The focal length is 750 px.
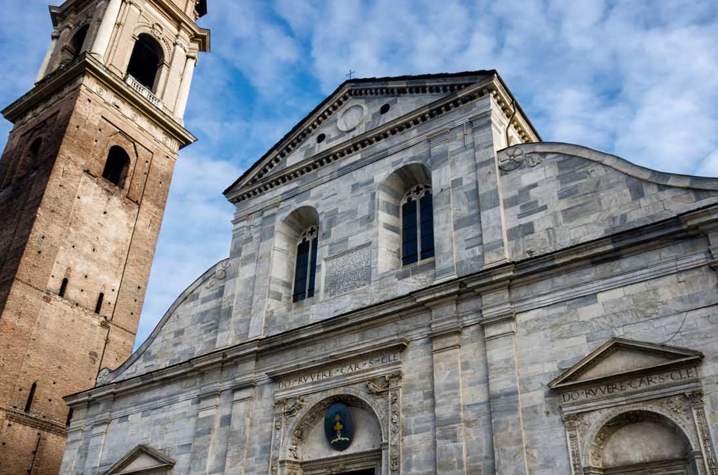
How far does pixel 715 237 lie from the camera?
11.9m

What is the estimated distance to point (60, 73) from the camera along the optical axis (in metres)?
30.8

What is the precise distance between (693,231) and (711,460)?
3660mm

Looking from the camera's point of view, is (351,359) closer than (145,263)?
Yes

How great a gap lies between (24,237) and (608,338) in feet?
68.4

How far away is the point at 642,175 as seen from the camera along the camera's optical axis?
43.8 feet

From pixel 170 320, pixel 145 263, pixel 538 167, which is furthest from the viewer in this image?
pixel 145 263

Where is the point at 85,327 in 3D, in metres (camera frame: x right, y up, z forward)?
(-9.67, -3.19, 26.55)

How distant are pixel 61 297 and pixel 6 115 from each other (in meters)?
11.5

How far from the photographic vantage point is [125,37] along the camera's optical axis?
32339 mm

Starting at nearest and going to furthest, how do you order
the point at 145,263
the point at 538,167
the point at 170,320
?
the point at 538,167 → the point at 170,320 → the point at 145,263

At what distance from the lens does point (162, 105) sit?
3322 cm

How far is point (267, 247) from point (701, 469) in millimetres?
11433

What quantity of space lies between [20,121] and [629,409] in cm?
2927

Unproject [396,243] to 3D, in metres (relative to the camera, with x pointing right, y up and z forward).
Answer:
(0.84, -0.13, 16.81)

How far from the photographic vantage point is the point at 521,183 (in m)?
14.9

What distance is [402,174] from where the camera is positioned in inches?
687

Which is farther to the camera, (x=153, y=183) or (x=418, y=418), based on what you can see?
(x=153, y=183)

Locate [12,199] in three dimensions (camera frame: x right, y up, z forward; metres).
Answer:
(-13.18, 1.45, 28.59)

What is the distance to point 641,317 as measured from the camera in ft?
39.5

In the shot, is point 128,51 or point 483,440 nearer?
point 483,440

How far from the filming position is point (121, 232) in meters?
29.4

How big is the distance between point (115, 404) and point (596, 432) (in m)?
12.7
